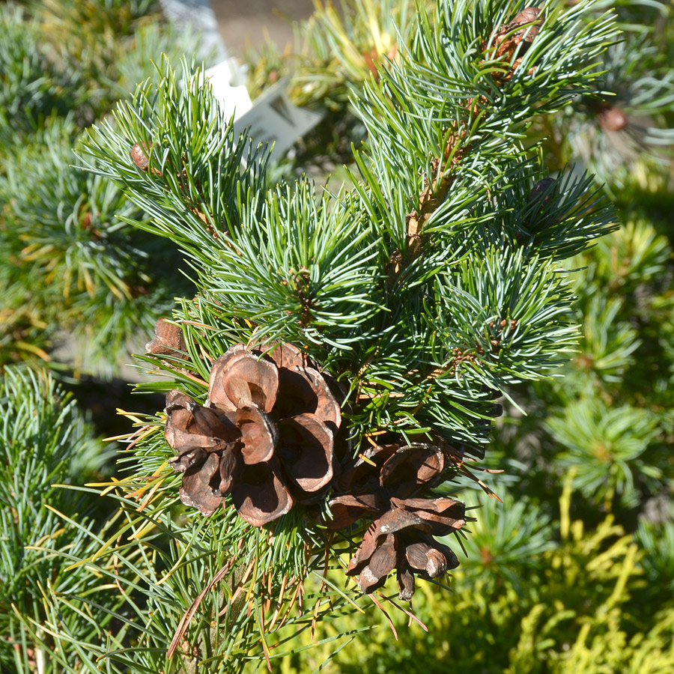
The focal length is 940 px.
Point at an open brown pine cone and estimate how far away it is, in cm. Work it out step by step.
Location: (256, 433)
Opposite edges: (189, 504), (316, 369)
Span in the image = sqrt((316 - 189)**2 + (504 - 369)**2) = 185 px
True span ~ 5.7 cm
Depth = focal length * true span / span in the image = 940 * 5.7 / 185 = 29.0 cm
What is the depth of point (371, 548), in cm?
30.0
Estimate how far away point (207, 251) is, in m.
0.308
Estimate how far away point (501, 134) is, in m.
0.293
